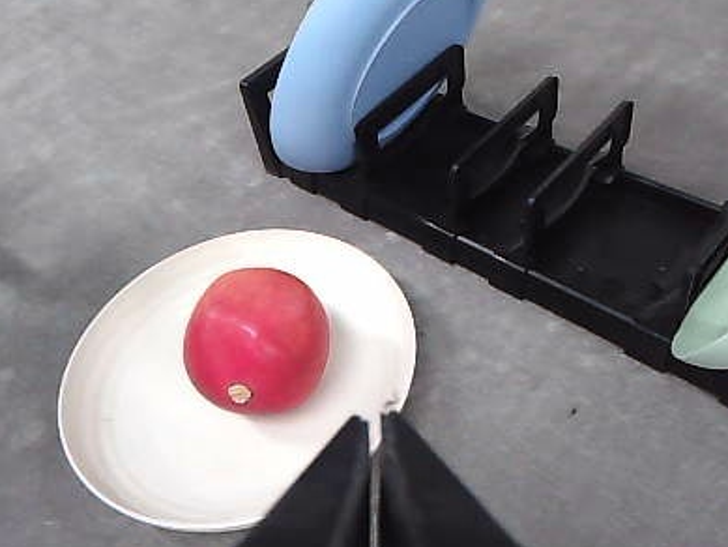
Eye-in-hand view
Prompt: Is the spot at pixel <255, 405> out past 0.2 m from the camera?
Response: yes

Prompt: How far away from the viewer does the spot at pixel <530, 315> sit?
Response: approx. 0.497 m

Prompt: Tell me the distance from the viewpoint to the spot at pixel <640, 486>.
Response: approx. 0.416 m

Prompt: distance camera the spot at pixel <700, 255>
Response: approx. 0.445 m

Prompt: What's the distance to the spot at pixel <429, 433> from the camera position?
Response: approx. 0.455 m

